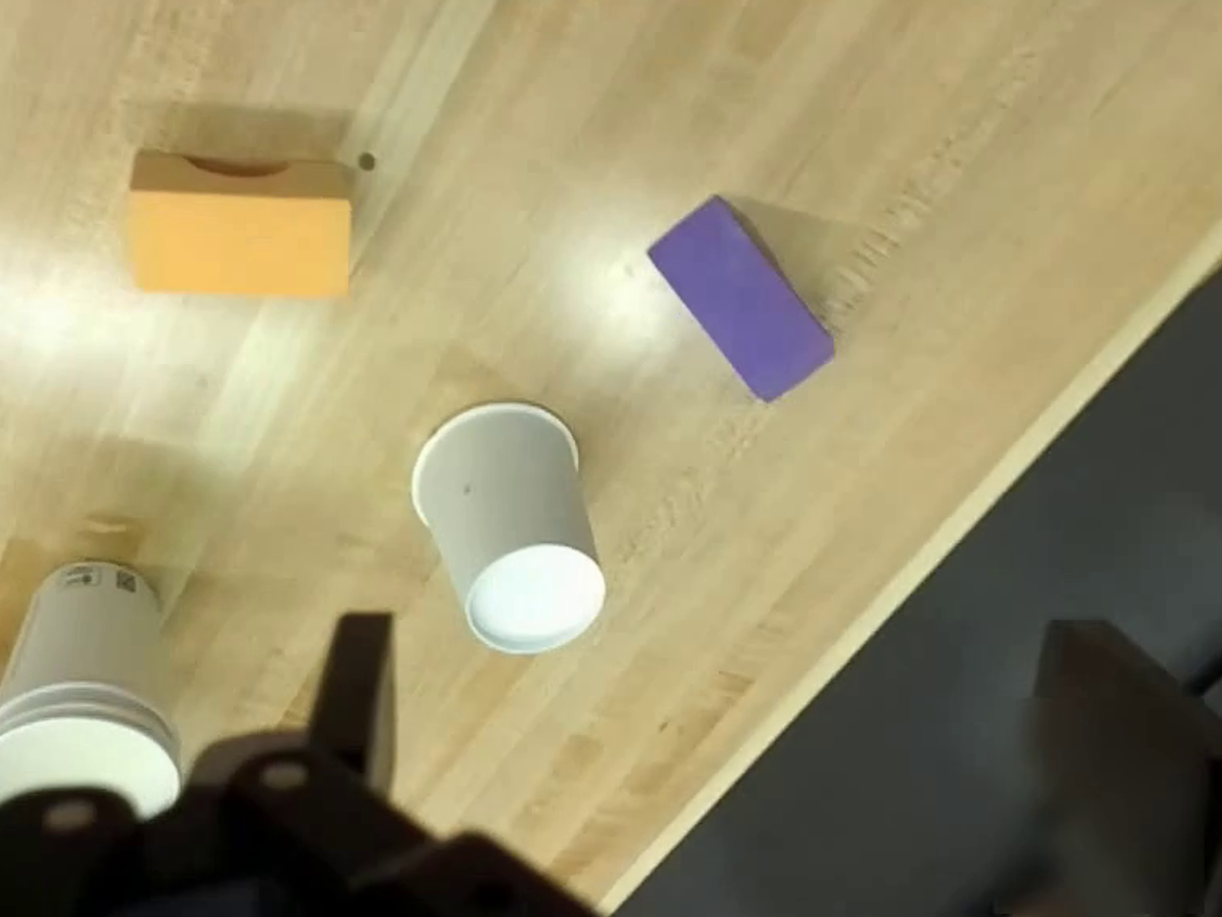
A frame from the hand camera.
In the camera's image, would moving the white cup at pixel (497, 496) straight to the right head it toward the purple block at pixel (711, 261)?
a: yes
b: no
a: yes
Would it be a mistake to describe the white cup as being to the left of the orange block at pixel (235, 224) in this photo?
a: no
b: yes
b: yes
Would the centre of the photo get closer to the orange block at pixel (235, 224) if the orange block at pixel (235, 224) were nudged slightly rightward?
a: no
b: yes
b: yes
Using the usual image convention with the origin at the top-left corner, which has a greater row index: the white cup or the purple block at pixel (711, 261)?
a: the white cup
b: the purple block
a: the white cup
